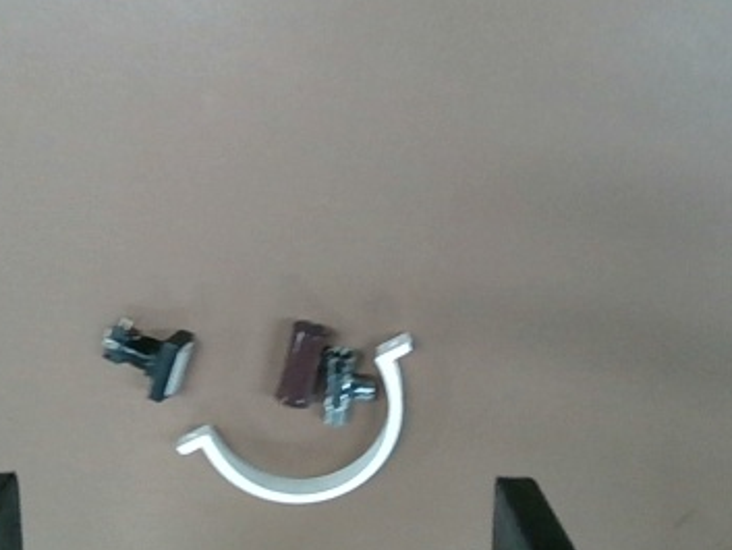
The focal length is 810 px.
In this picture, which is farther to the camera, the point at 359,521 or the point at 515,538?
the point at 359,521

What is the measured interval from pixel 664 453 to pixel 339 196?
326 mm

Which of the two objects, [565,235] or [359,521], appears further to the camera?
[359,521]

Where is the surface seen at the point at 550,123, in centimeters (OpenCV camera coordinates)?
(13.2, -11.0, 58.4)

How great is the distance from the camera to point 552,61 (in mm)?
572

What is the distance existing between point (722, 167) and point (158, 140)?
0.412m

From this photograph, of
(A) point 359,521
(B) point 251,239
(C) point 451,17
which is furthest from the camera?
(A) point 359,521

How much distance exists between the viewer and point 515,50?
0.570m

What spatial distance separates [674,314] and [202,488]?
1.296 feet

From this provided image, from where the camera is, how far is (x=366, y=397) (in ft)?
2.049

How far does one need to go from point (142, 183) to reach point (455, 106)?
0.784 feet

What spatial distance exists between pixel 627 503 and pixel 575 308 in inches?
6.68

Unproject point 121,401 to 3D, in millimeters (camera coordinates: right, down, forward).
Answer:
(-196, 101, 639)

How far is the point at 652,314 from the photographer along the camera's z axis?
0.624 m

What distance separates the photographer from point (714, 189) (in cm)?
59.9

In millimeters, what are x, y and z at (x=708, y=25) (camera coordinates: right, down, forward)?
(239, -175, 567)

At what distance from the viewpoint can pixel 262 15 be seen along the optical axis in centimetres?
56.0

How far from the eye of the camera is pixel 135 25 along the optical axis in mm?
561

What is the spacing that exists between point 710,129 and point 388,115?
0.755 ft

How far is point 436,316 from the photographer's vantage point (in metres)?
0.622

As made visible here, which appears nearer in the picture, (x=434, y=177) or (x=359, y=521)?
(x=434, y=177)

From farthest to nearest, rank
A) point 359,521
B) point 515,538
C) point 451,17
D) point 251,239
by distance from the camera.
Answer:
point 359,521
point 251,239
point 451,17
point 515,538

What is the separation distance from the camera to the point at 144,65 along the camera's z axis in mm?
568
